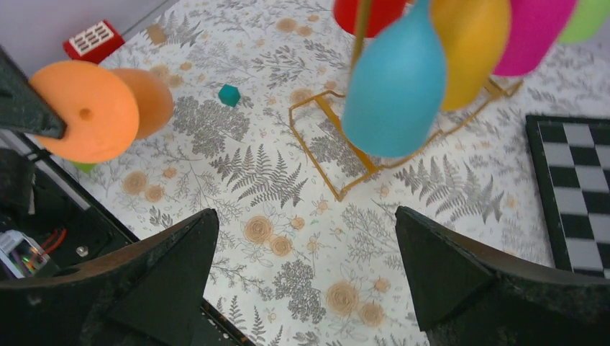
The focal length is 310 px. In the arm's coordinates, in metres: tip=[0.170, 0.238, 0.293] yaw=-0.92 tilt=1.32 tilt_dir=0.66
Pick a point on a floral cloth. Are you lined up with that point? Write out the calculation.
Floral cloth: at (308, 286)
Spot straight below the gripper: (323, 284)
Offset right in the picture: about -0.020 m
Offset up in the picture: about -0.001 m
Picture right, in the arm's axes = (cos(yaw), sin(yaw)) = (cos(-0.92), sin(-0.92)) = (0.606, -0.796)
Picture up, in the arm's axes = (-sin(yaw), cos(yaw)) = (0.796, 0.606)
Move = offset right * picture right + offset up * picture up = -0.020 * (0.606, -0.796) + (-0.001) * (0.796, 0.606) = (-0.013, 0.015) m
New position = tip + move = (0.170, 0.238) + (-0.013, 0.015) = (0.157, 0.253) m
Length of the move = sqrt((-0.013)^2 + 0.015^2) = 0.01985 m
Lined up (within 0.02 m)? 0.01985 < 0.02, so yes
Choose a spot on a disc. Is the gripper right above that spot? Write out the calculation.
Disc: at (90, 97)
Spot straight below the gripper: (323, 284)
Offset right in the picture: about -0.162 m
Offset up in the picture: about 0.104 m
Picture right, in the arm's axes = (cos(yaw), sin(yaw)) = (cos(-0.92), sin(-0.92)) = (0.606, -0.796)
Picture up, in the arm's axes = (-sin(yaw), cos(yaw)) = (0.796, 0.606)
Move = offset right * picture right + offset up * picture up = -0.162 * (0.606, -0.796) + 0.104 * (0.796, 0.606) = (-0.015, 0.192) m
New position = tip + move = (0.170, 0.238) + (-0.015, 0.192) = (0.155, 0.430) m
Length of the move = sqrt((-0.015)^2 + 0.192^2) = 0.193 m
Lined up (within 0.02 m)? 0.193 >= 0.02, so no
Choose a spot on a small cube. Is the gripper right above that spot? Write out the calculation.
Small cube: at (229, 96)
Spot straight below the gripper: (323, 284)
Offset right in the picture: about -0.146 m
Offset up in the picture: about 0.295 m
Picture right, in the arm's axes = (cos(yaw), sin(yaw)) = (cos(-0.92), sin(-0.92)) = (0.606, -0.796)
Picture up, in the arm's axes = (-sin(yaw), cos(yaw)) = (0.796, 0.606)
Move = offset right * picture right + offset up * picture up = -0.146 * (0.606, -0.796) + 0.295 * (0.796, 0.606) = (0.146, 0.295) m
New position = tip + move = (0.170, 0.238) + (0.146, 0.295) = (0.316, 0.533) m
Length of the move = sqrt(0.146^2 + 0.295^2) = 0.329 m
Lined up (within 0.02 m)? 0.329 >= 0.02, so no
